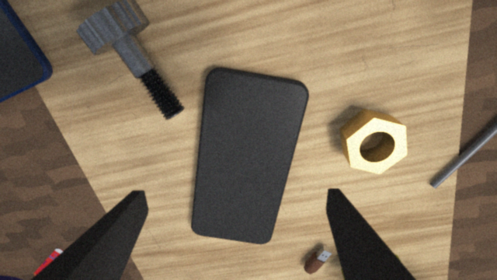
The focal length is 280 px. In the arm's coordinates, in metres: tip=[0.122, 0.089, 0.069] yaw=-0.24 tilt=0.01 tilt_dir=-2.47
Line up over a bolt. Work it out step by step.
Bolt: at (123, 38)
Where the gripper would land: (245, 119)
Gap right in the image ≈ -0.069 m
Gap up in the image ≈ 0.057 m
Image right, in the arm's axes = (cos(yaw), sin(yaw)) = (cos(-0.24), sin(-0.24)) = (0.971, -0.238)
Image up, in the arm's axes = (-sin(yaw), cos(yaw)) = (0.238, 0.971)
Move = gap right * image right + gap up * image up = -0.069 * (0.971, -0.238) + 0.057 * (0.238, 0.971) = (-0.053, 0.072) m
Target = tip + move = (0.122, 0.089) + (-0.053, 0.072) = (0.069, 0.161) m
Distance to move = sqrt((-0.053)^2 + 0.072^2) = 0.089 m
Lined up before the move (within 0.02 m)? 0.089 >= 0.02, so no
